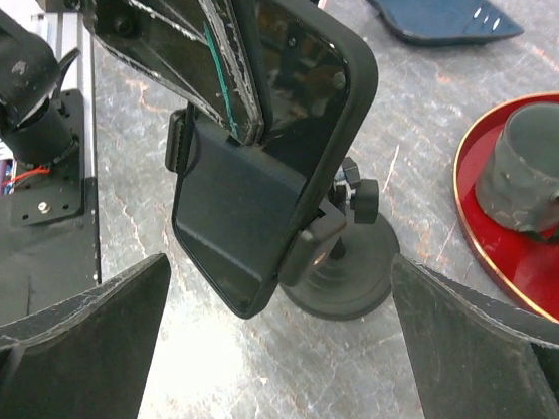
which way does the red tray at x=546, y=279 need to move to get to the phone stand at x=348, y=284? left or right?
Left.
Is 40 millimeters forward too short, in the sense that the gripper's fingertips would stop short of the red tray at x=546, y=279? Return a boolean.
True
